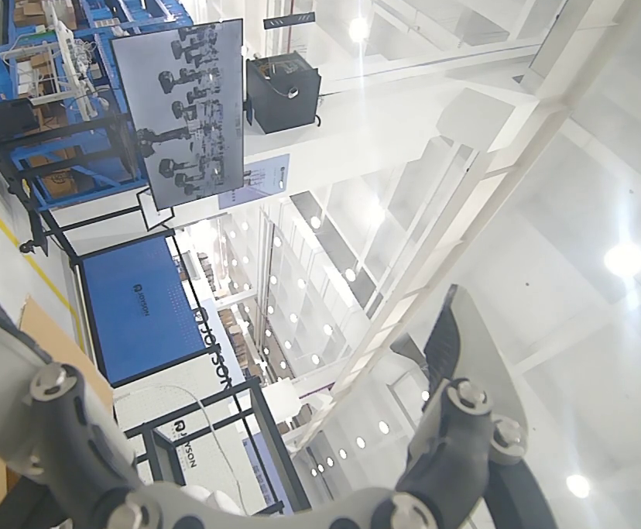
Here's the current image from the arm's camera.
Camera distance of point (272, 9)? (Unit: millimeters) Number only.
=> 4649
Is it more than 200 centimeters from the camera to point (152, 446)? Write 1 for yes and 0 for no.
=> 0
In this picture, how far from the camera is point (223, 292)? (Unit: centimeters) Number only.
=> 558.5
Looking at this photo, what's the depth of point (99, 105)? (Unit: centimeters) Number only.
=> 270.1
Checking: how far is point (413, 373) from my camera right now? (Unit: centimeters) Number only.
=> 571.2
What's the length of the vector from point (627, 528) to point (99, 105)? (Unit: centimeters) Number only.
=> 656.6
